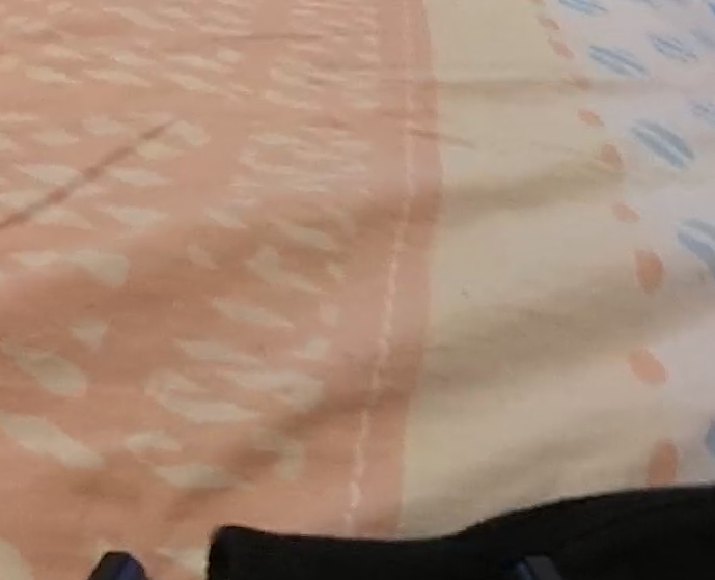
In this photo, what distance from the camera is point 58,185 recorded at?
15.8 centimetres

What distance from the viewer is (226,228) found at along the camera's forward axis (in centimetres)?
15.6

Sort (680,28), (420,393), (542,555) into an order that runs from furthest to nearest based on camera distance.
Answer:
(680,28) > (420,393) > (542,555)

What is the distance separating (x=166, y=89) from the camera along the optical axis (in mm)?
197

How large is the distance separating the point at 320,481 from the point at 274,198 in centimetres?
8.0

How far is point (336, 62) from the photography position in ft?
0.734

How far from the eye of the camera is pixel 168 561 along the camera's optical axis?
10.1 centimetres

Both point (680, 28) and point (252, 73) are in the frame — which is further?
point (680, 28)

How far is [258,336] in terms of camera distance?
0.136 metres

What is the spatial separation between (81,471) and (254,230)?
0.073 m

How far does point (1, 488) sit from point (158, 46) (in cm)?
17.2

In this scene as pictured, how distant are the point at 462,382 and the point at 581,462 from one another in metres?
0.032

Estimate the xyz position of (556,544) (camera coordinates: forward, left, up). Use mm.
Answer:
(108, -38, -46)

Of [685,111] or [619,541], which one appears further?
[685,111]

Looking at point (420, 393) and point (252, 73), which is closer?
point (420, 393)

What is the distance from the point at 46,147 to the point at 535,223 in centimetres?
14.3

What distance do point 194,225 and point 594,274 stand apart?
107 millimetres

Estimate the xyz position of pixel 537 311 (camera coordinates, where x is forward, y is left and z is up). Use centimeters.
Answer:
(15.6, -4.5, -0.5)

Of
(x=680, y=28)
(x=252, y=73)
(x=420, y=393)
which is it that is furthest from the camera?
(x=680, y=28)

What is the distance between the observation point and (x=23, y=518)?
0.328 feet

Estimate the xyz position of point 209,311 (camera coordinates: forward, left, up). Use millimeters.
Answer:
(138, 33, -4)

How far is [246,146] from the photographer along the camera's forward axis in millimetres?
180

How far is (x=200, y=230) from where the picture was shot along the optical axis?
0.154 metres
